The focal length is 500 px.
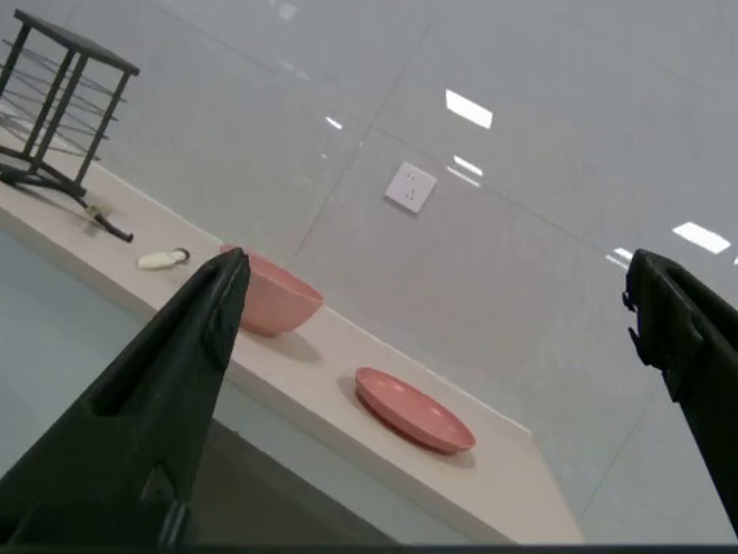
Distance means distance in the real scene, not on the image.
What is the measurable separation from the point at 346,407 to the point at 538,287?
0.613 m

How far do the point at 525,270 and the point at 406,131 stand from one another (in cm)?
38.3

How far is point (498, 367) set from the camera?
1.029 m

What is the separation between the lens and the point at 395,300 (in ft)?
3.516

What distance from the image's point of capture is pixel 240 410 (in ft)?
1.661

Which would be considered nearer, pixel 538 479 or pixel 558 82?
pixel 538 479

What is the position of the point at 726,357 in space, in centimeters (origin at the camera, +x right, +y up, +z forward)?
(6.1, -1.4, 8.0)

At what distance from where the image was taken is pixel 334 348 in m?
0.782

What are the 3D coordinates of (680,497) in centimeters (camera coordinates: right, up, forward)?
(62.6, -44.5, 95.7)

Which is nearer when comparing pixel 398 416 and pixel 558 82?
pixel 398 416

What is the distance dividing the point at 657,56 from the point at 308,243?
0.814 metres

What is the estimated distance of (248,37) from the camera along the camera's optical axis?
3.715 ft

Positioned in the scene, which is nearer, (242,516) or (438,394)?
(242,516)

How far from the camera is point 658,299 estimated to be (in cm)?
10.3

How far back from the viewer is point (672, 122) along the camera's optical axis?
953 mm

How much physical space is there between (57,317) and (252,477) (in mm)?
267

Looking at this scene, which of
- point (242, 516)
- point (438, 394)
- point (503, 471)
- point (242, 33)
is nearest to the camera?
point (242, 516)

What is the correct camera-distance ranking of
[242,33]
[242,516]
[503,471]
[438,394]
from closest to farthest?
[242,516], [503,471], [438,394], [242,33]

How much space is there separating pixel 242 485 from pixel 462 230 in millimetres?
694

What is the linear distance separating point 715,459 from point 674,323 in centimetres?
2.7

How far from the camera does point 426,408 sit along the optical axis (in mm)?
683

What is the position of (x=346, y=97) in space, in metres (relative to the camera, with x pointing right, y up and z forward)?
(-0.047, 0.386, 1.088)

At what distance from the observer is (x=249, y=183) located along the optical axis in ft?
3.732
